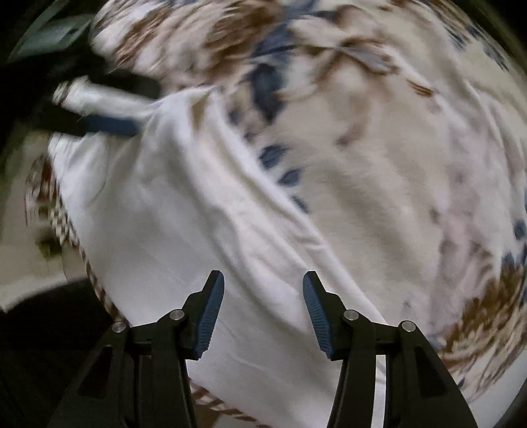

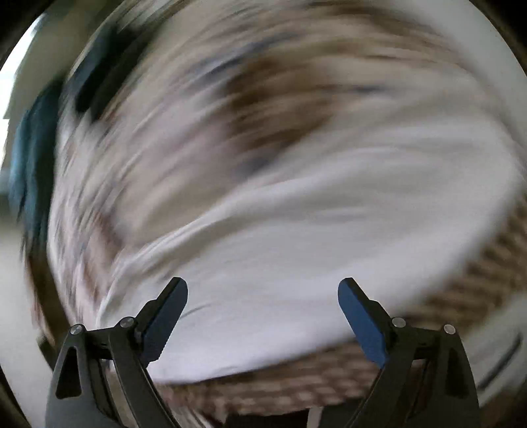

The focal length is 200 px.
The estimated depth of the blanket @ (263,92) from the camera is 22.8 centimeters.
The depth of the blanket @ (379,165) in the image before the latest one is 13.3 centimeters.
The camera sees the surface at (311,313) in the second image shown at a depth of 22.5 centimeters.
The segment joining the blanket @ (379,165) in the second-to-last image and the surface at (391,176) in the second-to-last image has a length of 1.4 centimeters.
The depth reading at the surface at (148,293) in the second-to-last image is 18.4 centimeters.
